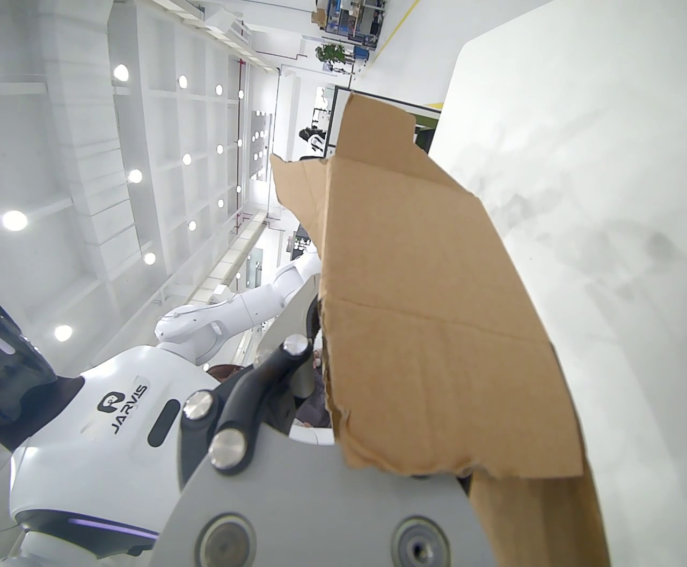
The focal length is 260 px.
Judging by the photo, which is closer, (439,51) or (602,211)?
(602,211)

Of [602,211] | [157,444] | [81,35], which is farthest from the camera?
[81,35]

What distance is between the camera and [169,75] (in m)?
4.518

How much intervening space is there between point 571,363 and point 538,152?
248 mm

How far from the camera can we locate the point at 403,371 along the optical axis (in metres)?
0.067

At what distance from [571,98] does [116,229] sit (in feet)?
18.510

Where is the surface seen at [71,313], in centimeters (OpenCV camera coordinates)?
(-400.1, 64.2, 364.4)

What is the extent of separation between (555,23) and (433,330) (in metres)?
0.459

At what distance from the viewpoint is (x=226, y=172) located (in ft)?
22.639

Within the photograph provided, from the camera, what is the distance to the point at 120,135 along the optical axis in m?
4.157

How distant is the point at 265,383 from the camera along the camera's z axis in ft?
0.236

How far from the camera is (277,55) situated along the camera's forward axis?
602.8 cm

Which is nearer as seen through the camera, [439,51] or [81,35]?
[439,51]

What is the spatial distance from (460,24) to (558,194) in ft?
7.956

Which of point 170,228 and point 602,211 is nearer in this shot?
point 602,211

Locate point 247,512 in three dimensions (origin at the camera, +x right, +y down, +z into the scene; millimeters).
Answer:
(-17, 48, 47)

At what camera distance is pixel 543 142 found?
0.288 meters

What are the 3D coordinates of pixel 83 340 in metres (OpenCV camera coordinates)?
(-3.988, 1.100, 3.828)

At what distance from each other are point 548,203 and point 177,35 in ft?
22.450

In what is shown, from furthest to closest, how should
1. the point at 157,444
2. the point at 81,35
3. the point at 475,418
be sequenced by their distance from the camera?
1. the point at 81,35
2. the point at 157,444
3. the point at 475,418

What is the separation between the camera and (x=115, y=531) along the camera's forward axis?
276 mm

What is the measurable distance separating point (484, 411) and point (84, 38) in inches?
217.81

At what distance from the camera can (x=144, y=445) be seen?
0.325 meters
